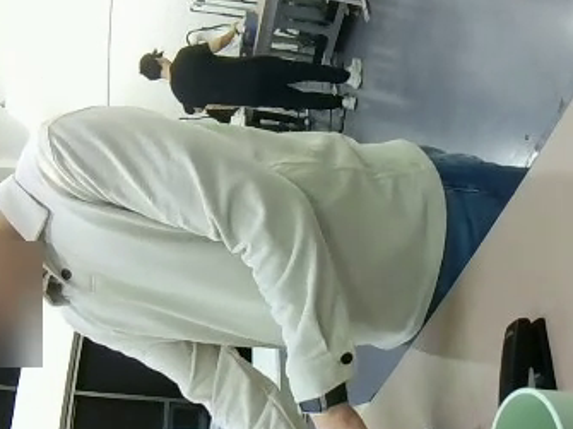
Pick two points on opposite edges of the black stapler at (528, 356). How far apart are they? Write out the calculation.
Actual size ≈ 5.1 cm
Endpoints: (501, 361), (550, 353)
Size in pixels = √((550 - 501)² + (361 - 353)²) = 50 px
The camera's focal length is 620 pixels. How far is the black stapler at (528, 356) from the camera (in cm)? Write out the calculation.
Distance = focal length × actual size / size in pixels = 620 × 5.1 / 50 = 63.2 cm
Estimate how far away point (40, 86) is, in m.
4.565
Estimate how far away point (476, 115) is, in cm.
263.6
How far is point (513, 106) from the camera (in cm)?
233.8
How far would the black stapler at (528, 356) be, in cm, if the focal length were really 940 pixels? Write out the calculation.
Distance = focal length × actual size / size in pixels = 940 × 5.1 / 50 = 95.9 cm
